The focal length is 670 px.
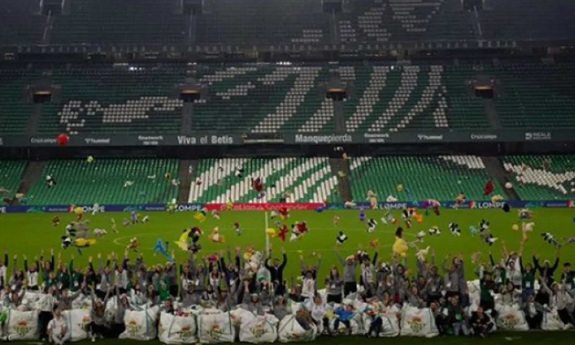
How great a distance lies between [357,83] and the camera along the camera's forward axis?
7031cm

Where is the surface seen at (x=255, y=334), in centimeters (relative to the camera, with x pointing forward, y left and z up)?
(1701, 83, -416)

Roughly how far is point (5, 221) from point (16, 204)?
27.7ft

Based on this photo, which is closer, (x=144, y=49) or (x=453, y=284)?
(x=453, y=284)

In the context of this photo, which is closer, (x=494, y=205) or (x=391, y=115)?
(x=494, y=205)

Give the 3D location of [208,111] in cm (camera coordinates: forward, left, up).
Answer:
(6719, 799, 619)

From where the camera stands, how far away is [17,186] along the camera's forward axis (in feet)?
194

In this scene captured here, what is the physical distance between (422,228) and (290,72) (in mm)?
34438

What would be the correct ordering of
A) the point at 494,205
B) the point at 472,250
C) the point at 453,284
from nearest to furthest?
1. the point at 453,284
2. the point at 472,250
3. the point at 494,205

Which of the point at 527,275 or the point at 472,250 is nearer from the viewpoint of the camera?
the point at 527,275

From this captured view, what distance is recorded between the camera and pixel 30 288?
2041cm

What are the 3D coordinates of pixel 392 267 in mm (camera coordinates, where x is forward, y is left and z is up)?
(19551, -3092, -2789)

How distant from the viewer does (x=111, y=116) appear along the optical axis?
65.9 m

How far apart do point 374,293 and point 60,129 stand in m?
52.2

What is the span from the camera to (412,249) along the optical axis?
107 feet

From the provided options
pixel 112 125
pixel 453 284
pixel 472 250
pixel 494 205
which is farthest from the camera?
pixel 112 125

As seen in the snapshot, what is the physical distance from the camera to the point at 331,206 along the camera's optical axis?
54.8m

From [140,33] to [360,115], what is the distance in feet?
85.4

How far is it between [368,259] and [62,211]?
38.8m

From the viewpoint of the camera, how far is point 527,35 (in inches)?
2831

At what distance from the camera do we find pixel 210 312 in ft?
57.0

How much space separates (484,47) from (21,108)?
4871cm

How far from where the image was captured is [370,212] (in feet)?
166
